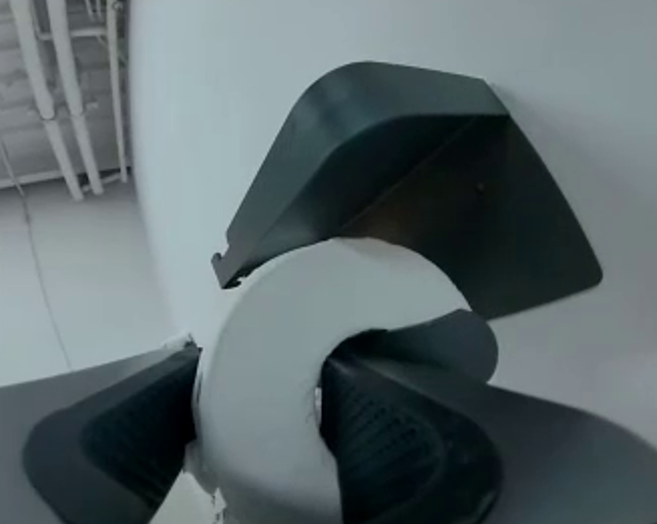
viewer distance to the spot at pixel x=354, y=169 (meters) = 0.10
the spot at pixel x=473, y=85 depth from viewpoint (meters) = 0.11
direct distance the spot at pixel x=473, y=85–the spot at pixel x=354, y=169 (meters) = 0.06
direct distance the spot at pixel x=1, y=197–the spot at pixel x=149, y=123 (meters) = 2.09
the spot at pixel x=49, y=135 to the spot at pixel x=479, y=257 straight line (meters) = 2.07
